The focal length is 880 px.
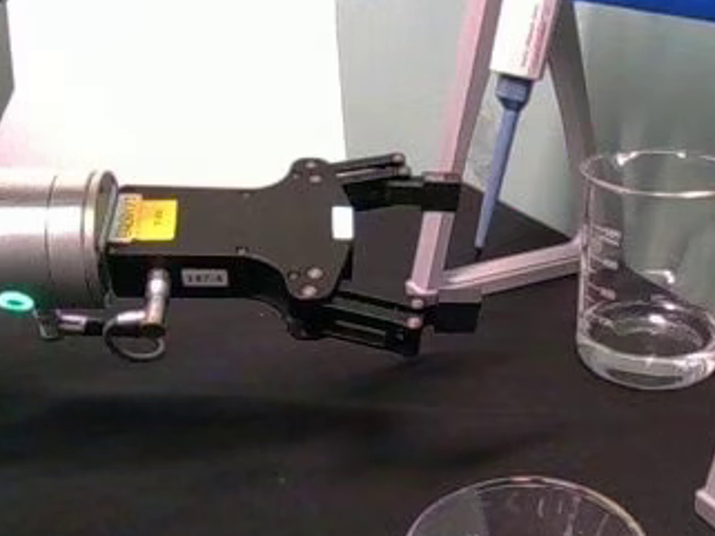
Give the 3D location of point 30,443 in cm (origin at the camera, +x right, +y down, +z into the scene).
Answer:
(-16.6, 9.1, 47.2)

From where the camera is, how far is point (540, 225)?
2.406ft

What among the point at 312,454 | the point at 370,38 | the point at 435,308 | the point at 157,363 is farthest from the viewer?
the point at 370,38

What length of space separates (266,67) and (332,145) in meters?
0.128

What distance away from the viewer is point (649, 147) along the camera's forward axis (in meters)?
0.610

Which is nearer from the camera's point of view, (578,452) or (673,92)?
(578,452)

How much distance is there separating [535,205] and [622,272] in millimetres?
295

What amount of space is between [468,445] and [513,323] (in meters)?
0.146

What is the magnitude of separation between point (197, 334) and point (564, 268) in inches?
10.49

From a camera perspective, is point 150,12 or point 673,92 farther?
point 150,12

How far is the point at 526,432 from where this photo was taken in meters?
0.445

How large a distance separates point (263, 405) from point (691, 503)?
9.13 inches

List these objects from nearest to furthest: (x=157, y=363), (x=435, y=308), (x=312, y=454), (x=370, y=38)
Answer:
(x=435, y=308), (x=312, y=454), (x=157, y=363), (x=370, y=38)

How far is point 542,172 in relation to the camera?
73.1 cm

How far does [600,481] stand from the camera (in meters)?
0.401

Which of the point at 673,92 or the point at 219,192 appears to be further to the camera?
the point at 673,92

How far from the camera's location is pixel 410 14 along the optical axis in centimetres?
90.0

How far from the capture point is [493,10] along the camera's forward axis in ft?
1.708

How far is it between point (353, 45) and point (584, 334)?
64.0cm

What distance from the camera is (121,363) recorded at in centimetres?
54.8

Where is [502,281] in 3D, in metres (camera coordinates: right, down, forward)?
(0.103, 0.010, 0.617)

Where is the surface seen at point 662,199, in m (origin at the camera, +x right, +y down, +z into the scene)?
(0.154, -0.035, 0.431)

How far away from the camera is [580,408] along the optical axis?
0.465 meters
